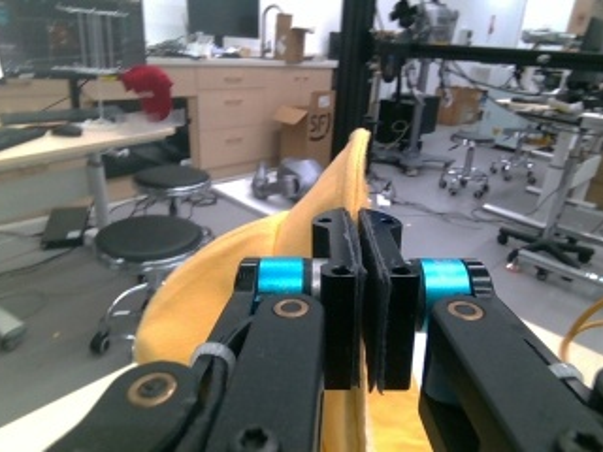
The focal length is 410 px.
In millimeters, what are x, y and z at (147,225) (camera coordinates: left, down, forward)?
(497, -3, 1342)

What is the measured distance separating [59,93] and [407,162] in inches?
106.64

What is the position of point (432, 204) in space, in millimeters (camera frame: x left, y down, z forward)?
(-947, -156, 2926)

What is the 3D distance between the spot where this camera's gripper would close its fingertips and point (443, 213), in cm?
284.3

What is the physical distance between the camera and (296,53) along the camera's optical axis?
11.000 ft

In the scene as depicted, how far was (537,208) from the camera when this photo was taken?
8.705 feet

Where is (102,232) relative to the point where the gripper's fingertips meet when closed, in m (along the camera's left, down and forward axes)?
(0.626, 0.013, 1.165)

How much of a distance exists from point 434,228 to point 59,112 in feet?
6.772

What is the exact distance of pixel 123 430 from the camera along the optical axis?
0.160 feet

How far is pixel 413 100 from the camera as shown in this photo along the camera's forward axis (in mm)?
3879

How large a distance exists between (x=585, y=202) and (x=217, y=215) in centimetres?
277.1

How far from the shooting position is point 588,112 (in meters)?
1.598

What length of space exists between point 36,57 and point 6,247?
0.972 m

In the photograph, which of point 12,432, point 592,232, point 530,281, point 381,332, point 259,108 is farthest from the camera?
point 259,108

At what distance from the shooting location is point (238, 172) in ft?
10.719

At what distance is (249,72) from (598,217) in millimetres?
2701

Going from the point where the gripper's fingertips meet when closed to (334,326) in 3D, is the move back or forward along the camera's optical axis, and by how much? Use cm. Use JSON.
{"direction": "back", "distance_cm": 3.1}

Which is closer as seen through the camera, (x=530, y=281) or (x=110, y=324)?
(x=110, y=324)

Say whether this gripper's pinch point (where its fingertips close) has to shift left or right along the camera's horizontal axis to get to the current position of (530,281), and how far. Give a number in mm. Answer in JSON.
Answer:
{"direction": "right", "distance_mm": 1126}

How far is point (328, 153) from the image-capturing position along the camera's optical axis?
3.330m

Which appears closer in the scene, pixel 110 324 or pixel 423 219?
pixel 110 324

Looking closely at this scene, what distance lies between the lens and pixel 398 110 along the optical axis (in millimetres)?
3968

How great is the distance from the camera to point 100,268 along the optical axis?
188.8 cm

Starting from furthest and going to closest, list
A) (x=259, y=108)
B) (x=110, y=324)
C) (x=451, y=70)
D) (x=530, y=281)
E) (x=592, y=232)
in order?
(x=451, y=70) > (x=259, y=108) > (x=592, y=232) > (x=530, y=281) > (x=110, y=324)

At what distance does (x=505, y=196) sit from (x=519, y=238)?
97.1 cm

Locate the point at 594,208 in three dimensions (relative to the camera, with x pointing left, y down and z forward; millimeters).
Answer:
(-2178, -133, 2953)

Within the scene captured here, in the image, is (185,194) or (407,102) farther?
(407,102)
